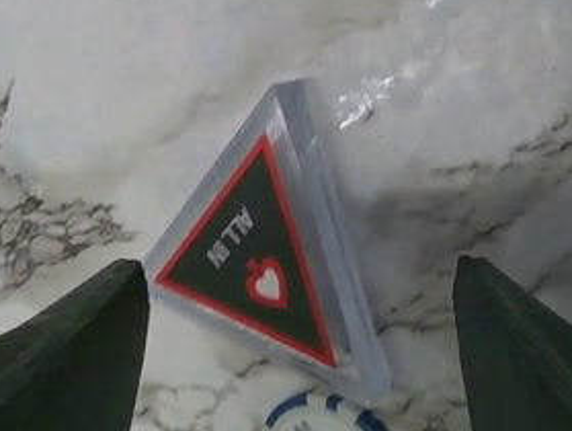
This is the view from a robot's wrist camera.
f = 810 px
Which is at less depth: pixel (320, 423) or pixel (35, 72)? Pixel (320, 423).
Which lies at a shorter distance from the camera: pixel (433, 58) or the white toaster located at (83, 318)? White toaster not found.
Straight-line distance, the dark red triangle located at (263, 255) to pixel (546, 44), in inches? 3.0 inches.
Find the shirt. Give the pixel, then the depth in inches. Not in view.
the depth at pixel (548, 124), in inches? 5.8 inches.
